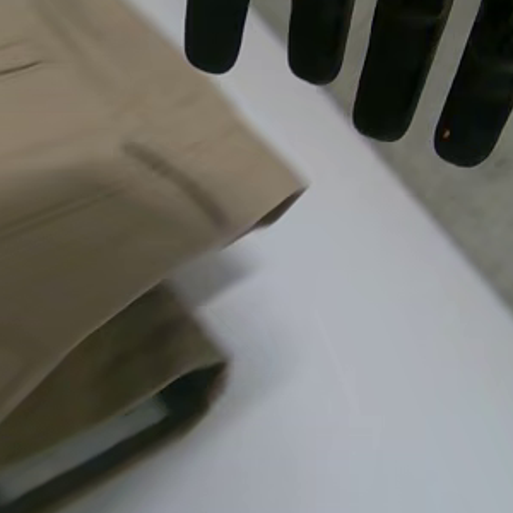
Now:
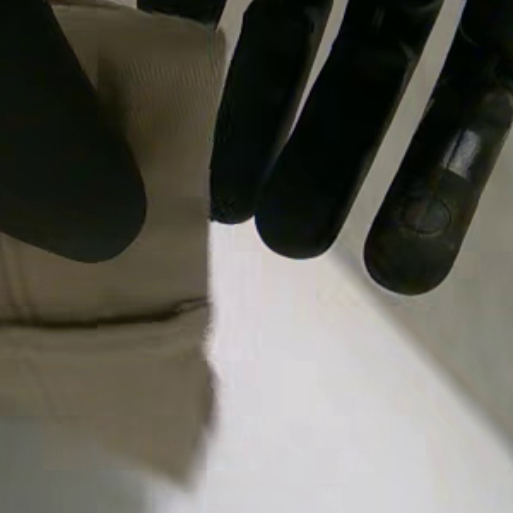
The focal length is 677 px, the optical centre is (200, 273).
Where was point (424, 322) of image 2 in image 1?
out of view
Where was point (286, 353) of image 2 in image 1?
[497, 470]
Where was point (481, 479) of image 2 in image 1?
out of view
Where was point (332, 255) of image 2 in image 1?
out of view
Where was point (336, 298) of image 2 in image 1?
out of view
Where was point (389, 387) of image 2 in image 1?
out of view
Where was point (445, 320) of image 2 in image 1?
out of view
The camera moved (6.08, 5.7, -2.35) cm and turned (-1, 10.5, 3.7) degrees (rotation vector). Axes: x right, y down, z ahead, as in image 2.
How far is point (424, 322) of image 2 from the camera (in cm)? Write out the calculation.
Match in image 1: out of view, so can't triangulate
Estimated depth ≈ 65.4 cm
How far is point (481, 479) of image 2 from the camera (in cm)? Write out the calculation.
Match in image 1: out of view, so can't triangulate
Estimated depth ≈ 58.9 cm
